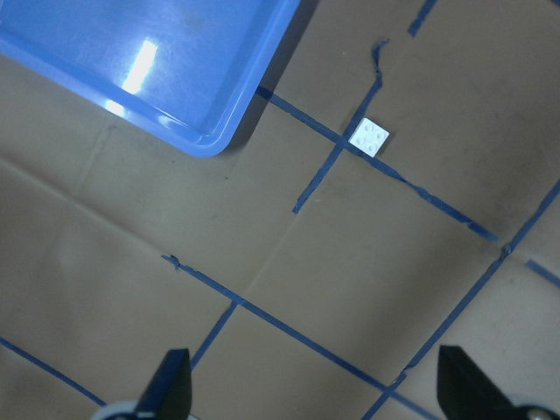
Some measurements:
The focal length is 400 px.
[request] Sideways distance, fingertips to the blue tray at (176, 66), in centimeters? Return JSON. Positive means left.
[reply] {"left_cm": 13.5}
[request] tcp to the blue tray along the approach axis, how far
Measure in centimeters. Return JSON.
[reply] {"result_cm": 32.5}
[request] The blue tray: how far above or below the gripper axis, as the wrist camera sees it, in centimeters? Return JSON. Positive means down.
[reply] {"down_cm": -19.5}
